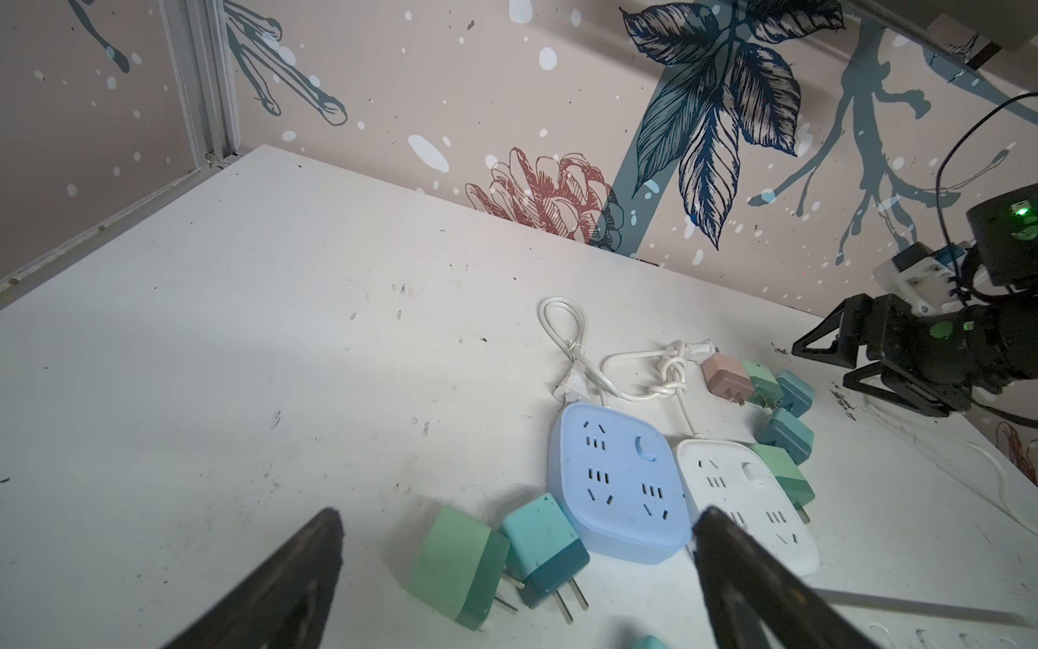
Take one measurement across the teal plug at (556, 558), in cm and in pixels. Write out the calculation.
Physical size ≈ 4.4 cm
Opposite edges: (518, 582), (582, 543)
Apparent size = √((582 - 518)² + (582 - 543)²) = 75 px
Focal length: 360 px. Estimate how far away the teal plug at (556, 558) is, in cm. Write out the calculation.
Depth = focal length · physical size / apparent size = 360 · 4.4 / 75 = 21.1 cm
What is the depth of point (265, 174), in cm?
44.4
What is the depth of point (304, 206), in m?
0.424
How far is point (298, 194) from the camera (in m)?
0.436
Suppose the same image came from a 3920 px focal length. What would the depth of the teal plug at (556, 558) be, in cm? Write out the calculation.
Depth = focal length · physical size / apparent size = 3920 · 4.4 / 75 = 230.0 cm
